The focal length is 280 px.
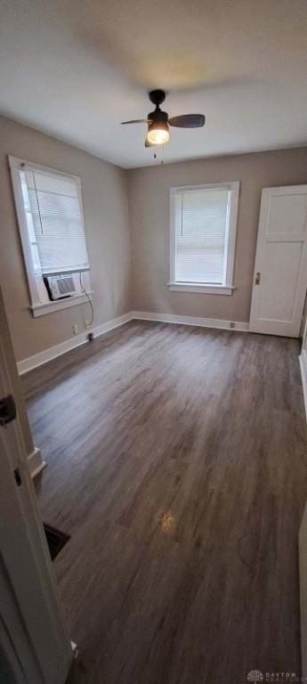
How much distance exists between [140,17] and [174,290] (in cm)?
349

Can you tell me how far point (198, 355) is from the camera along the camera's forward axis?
11.6ft

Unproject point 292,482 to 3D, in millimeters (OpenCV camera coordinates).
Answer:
(846, 854, 1702)

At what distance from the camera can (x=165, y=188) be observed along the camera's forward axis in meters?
4.44

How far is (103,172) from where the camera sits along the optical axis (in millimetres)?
4094

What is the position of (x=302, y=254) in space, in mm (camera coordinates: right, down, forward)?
(2008, -1185, 3773)

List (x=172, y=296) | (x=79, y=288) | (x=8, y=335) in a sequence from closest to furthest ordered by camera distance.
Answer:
1. (x=8, y=335)
2. (x=79, y=288)
3. (x=172, y=296)

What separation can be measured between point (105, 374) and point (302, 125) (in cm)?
334

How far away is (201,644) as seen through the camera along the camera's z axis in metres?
1.02

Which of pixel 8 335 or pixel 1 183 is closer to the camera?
pixel 8 335

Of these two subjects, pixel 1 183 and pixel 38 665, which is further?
pixel 1 183

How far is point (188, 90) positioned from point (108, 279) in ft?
8.83

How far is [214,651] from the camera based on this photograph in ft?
3.30

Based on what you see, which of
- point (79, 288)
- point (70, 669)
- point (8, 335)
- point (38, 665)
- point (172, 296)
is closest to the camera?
point (38, 665)

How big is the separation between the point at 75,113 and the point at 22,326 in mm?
2145

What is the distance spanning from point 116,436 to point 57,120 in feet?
9.92

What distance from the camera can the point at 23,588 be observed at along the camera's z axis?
0.67 meters

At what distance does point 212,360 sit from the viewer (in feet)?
11.2

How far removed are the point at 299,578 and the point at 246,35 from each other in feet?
9.33

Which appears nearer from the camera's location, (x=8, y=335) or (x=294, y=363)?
(x=8, y=335)

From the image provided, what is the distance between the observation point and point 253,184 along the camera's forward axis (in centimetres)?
388

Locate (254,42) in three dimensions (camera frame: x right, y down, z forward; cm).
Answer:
(61, -181, 169)

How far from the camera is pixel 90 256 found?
4039 millimetres
